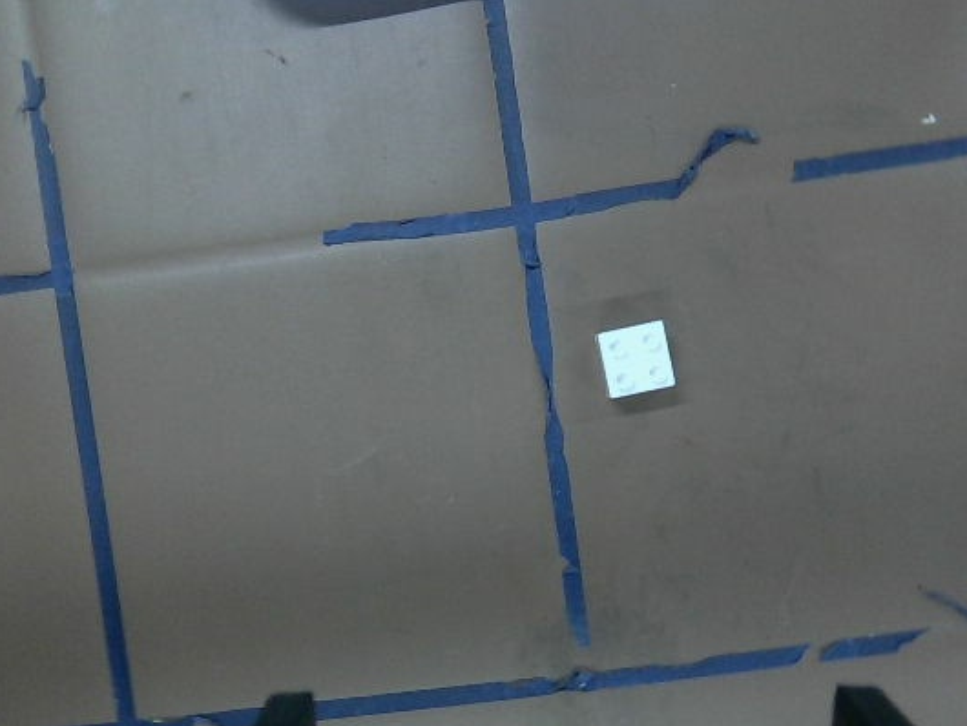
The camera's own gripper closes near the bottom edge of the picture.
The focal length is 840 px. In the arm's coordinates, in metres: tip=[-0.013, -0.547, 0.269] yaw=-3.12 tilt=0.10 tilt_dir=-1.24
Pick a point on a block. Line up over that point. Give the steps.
Block: pixel (641, 358)
Going straight down, the gripper lands at: (550, 521)
Error right in the image ≈ 0.045 m
Error up in the image ≈ 0.081 m
Image right, in the arm's axes = (cos(yaw), sin(yaw)) = (cos(-3.12), sin(-3.12)) = (-1.000, -0.022)
Image up, in the arm's axes = (-sin(yaw), cos(yaw)) = (0.022, -1.000)
Move = error right × image right + error up × image up = 0.045 × (-1.000, -0.022) + 0.081 × (0.022, -1.000) = (-0.043, -0.082) m
Goal = tip + move = (-0.013, -0.547) + (-0.043, -0.082) = (-0.056, -0.629) m
Length of the move = √((-0.043)² + (-0.082)²) = 0.093 m
Lined up before the move (within 0.02 m)? 0.093 ≥ 0.02, so no
